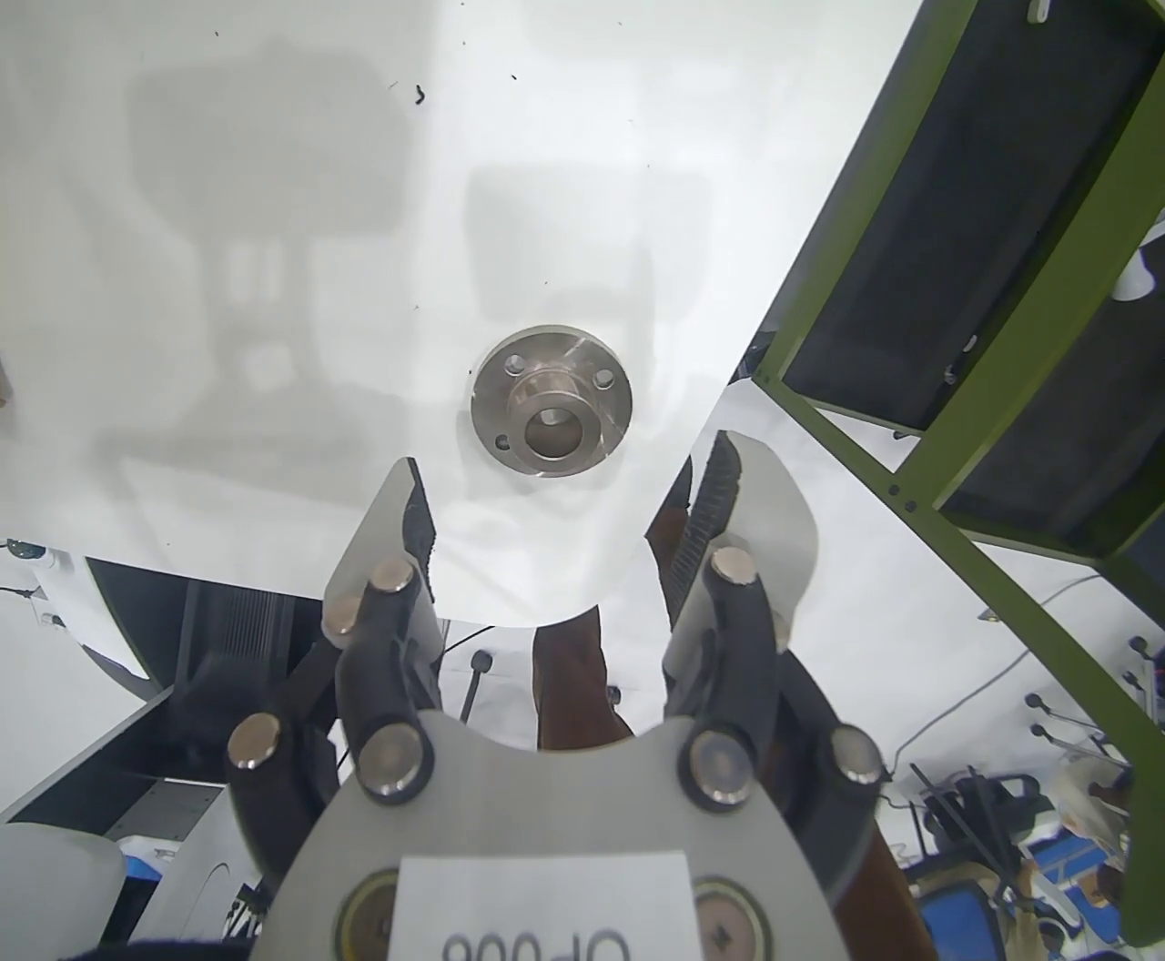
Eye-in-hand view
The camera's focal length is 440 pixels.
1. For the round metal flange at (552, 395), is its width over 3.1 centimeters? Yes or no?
yes
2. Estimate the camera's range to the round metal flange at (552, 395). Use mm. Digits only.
140
